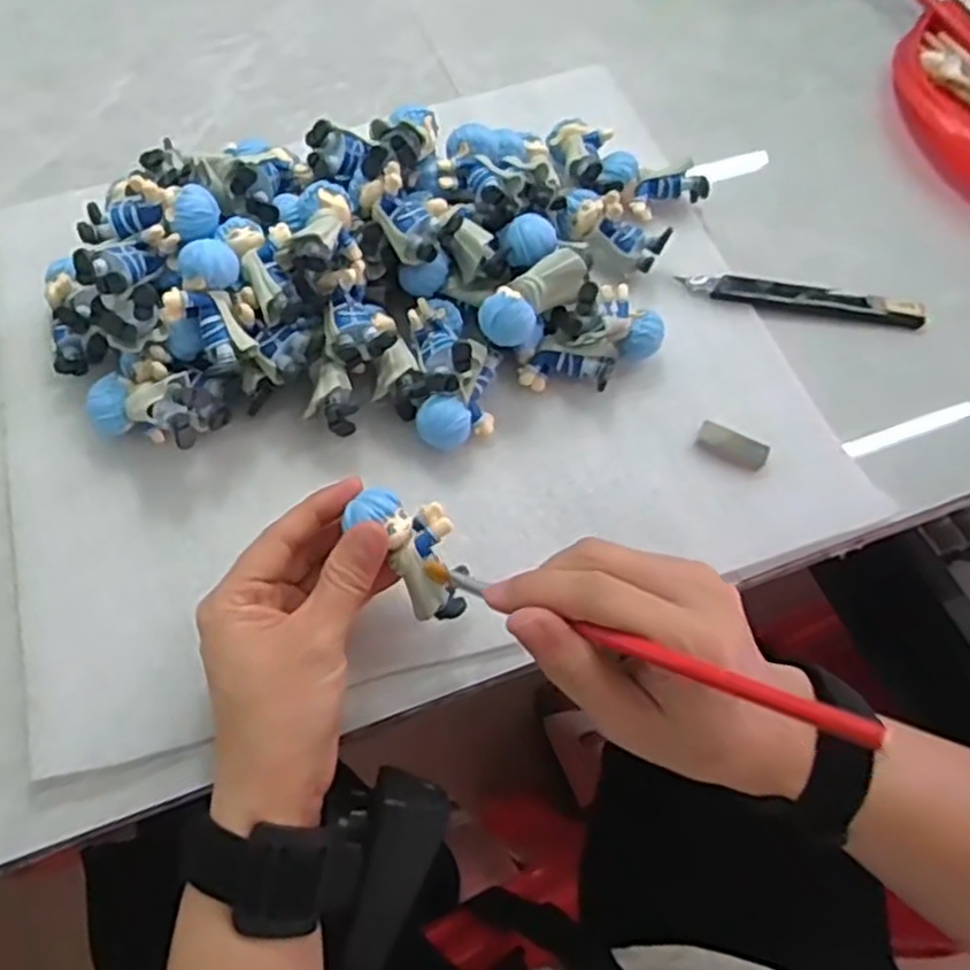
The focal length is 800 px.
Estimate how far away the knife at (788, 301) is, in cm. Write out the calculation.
Edge pixels: (681, 282), (925, 317)
Physical size parallel to the image plane ~ 14.1 cm
Size in pixels = sqrt((925 - 681)**2 + (317 - 282)**2) = 246 px
Depth = focal length * physical size / size in pixels = 800 * 14.1 / 246 = 45.9 cm
